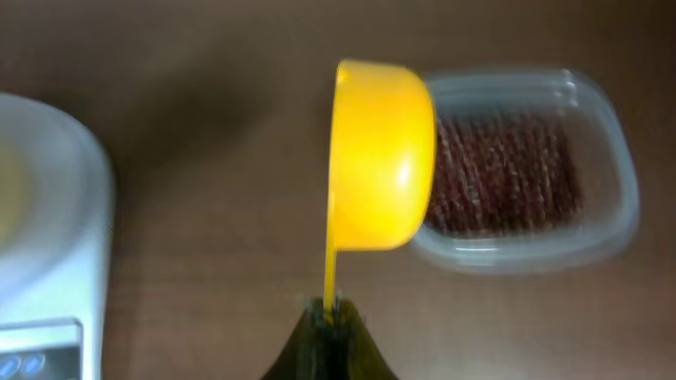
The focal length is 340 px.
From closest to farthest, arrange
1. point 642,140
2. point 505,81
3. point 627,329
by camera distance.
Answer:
point 505,81, point 627,329, point 642,140

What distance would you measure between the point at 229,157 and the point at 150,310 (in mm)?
127

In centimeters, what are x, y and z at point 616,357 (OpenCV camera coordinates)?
(21.6, 12.9, 26.0)

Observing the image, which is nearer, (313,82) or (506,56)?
(313,82)

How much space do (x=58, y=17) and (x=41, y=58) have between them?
1.70 inches

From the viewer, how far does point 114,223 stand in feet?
0.85

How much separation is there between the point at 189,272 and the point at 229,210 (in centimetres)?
5.4

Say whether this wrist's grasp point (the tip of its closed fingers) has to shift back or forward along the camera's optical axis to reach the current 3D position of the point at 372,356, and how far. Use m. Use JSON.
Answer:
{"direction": "back", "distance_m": 0.032}

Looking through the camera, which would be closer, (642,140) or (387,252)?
(387,252)

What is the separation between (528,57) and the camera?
32.9 cm

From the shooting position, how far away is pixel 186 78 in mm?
296

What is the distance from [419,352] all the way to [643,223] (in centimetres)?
22.5

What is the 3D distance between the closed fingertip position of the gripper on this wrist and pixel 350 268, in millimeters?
171

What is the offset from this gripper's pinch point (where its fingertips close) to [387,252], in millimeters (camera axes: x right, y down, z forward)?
(41, 15, 174)

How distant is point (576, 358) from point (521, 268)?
0.07m

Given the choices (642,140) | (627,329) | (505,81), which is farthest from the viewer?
(642,140)

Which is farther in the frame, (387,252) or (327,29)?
(327,29)

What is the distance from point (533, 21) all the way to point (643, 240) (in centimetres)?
22.7

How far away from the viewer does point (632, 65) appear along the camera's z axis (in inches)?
13.23

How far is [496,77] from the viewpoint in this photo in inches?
9.24

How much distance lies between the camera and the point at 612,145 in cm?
22.4

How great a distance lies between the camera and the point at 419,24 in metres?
0.33

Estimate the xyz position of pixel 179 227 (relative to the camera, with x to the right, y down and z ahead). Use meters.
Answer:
(-0.119, 0.029, 0.262)

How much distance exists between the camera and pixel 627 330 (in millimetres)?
266

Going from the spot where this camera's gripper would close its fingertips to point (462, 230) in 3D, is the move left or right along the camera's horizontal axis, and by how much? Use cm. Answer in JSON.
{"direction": "right", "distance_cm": 8.8}

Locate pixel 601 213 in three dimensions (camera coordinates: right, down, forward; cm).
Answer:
(17.6, 1.6, 22.4)

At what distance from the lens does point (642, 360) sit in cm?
26.1
